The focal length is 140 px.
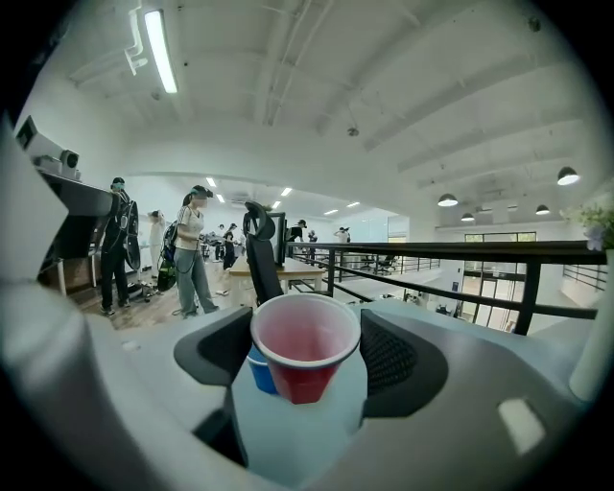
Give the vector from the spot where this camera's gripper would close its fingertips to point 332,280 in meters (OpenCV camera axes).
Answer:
(0.259, 0.355, 1.335)

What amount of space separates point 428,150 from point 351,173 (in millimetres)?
2217

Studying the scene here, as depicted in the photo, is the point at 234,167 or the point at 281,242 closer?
the point at 281,242

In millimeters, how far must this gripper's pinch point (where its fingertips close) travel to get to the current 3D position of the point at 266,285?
440

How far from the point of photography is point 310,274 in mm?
1233

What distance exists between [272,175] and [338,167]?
160.4 cm

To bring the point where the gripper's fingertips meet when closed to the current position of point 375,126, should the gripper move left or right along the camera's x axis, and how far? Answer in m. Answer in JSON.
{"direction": "right", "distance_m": 1.488}

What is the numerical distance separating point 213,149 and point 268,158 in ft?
3.554

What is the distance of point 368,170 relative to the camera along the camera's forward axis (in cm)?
360.1

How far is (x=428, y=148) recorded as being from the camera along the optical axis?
2705 mm

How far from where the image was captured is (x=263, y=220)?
0.550m

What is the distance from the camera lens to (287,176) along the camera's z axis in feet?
9.367

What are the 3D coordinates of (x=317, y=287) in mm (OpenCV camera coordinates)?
(86, 425, 1286)

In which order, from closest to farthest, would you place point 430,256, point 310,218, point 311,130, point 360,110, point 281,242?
point 430,256 < point 281,242 < point 360,110 < point 311,130 < point 310,218

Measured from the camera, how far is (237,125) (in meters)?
2.271

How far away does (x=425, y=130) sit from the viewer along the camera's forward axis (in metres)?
2.231

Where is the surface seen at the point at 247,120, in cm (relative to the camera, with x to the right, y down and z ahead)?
(-120.6, -243.4, 232.6)

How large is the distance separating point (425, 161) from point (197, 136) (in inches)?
211.09

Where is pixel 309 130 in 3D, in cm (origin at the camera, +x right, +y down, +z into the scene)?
(4.0, -247.7, 283.4)

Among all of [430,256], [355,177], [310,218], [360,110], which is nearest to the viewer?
[430,256]

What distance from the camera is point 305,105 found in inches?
84.78

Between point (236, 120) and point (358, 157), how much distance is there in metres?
2.993

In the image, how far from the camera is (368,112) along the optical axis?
7.200 feet

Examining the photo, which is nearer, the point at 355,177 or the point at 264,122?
the point at 264,122

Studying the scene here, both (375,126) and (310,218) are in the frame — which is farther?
(310,218)

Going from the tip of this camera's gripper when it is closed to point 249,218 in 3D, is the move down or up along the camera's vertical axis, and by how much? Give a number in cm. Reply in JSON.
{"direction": "up", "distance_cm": 16.5}

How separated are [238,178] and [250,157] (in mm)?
481
